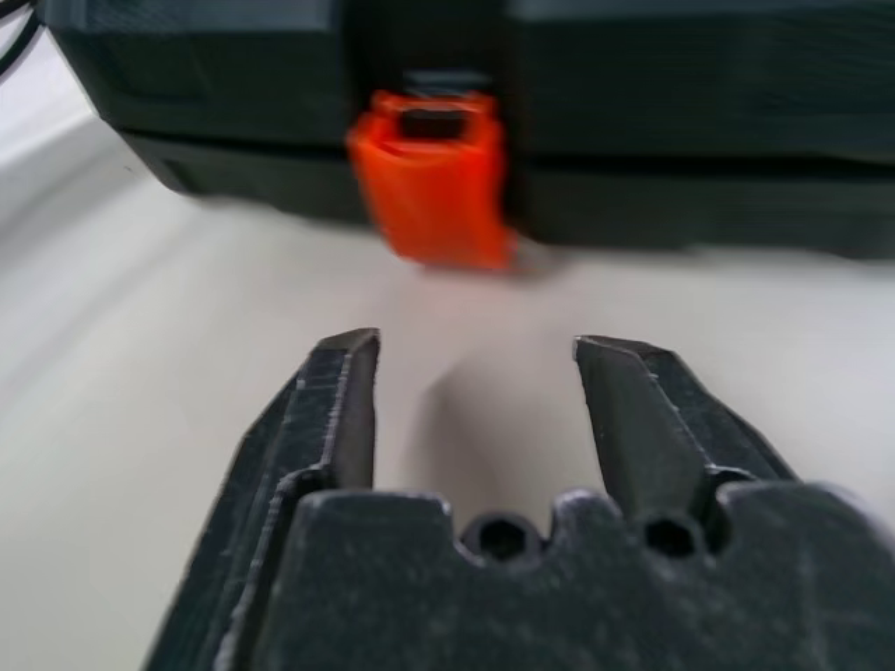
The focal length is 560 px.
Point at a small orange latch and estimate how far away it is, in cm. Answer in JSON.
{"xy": [427, 154], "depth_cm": 10.8}
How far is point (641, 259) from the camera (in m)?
0.139
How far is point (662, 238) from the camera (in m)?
0.131
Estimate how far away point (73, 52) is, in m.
0.139
